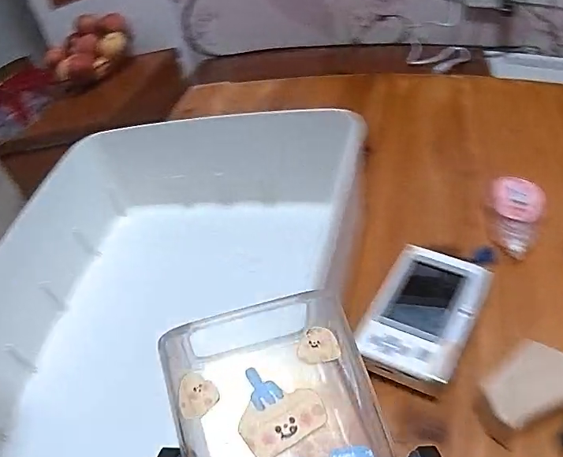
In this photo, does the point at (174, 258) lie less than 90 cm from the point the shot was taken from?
yes
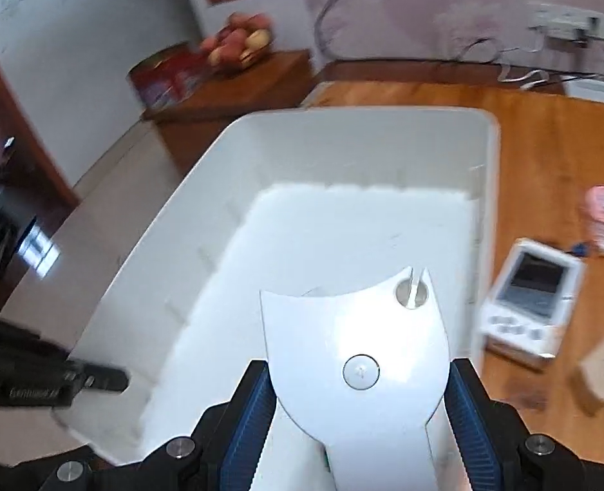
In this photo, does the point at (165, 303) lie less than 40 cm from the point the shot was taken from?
yes
